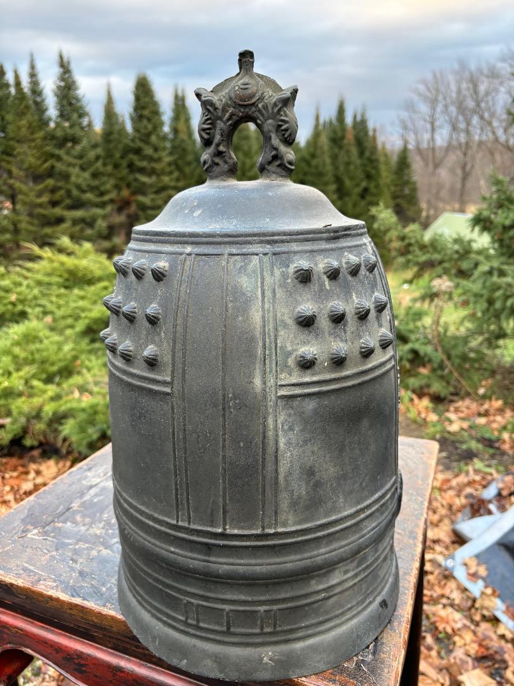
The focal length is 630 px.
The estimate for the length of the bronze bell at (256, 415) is 0.500 m.
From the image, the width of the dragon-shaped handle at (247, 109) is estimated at 0.081 m.
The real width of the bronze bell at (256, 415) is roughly 0.225 m.
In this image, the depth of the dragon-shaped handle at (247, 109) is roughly 0.519 m.
